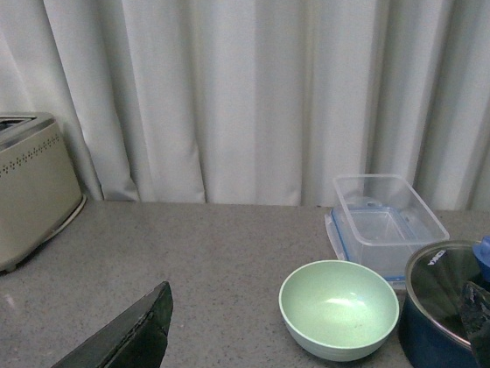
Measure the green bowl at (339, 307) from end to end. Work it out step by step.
True size ≈ 12.7 cm
Endpoints: (281, 311), (398, 311)
Size in pixels = 398 - 281 = 117 px
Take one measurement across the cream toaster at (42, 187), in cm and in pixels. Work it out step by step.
True size ≈ 21.6 cm
Endpoints: (42, 113), (42, 242)
Size in pixels = 242 - 113 = 129 px
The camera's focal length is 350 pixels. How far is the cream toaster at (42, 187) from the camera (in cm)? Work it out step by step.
Depth = focal length × true size / size in pixels = 350 × 21.6 / 129 = 58.6 cm
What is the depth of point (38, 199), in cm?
55.6
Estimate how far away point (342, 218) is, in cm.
55.5
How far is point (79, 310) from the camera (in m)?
0.456
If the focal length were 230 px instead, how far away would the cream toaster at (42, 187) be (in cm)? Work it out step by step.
Depth = focal length × true size / size in pixels = 230 × 21.6 / 129 = 38.5 cm
